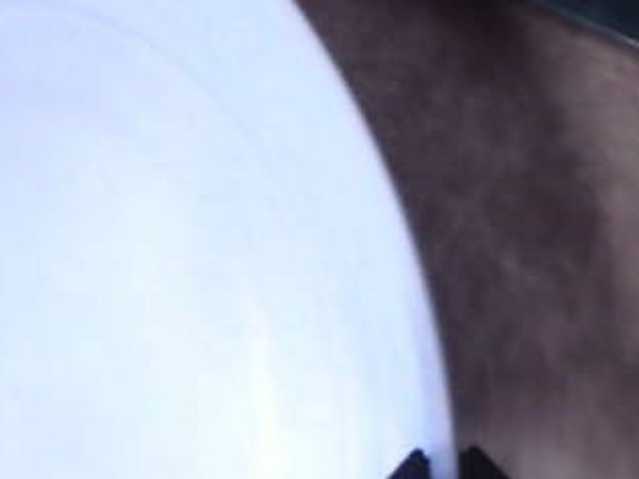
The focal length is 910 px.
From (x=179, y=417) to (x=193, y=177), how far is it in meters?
0.04

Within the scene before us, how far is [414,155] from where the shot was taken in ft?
0.45

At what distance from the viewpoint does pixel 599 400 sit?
0.13 metres

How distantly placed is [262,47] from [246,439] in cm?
6.4

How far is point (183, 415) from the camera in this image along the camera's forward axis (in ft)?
0.53

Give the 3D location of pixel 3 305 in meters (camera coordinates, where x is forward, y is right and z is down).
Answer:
(0.182, -0.059, 0.013)

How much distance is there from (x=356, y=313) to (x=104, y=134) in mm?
59

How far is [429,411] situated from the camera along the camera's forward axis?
0.11m

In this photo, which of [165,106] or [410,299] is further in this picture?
[165,106]

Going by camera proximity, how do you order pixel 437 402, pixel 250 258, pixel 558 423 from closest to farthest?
pixel 437 402, pixel 558 423, pixel 250 258

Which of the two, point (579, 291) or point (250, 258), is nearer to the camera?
point (579, 291)

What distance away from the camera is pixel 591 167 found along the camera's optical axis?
0.405ft

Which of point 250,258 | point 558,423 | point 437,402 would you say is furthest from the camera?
point 250,258

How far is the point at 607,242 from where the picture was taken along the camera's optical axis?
12.4 centimetres

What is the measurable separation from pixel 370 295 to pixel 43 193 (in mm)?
72

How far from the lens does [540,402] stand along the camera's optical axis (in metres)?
0.13

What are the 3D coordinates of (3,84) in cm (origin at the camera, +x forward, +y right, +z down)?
(17.5, -5.6, -2.8)

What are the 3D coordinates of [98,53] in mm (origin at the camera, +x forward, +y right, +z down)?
(161, -37, -31)

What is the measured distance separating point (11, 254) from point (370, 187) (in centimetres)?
8.4

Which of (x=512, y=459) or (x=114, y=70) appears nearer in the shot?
(x=512, y=459)

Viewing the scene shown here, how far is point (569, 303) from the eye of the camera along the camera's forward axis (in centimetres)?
12.7

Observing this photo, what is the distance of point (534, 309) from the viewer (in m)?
0.13
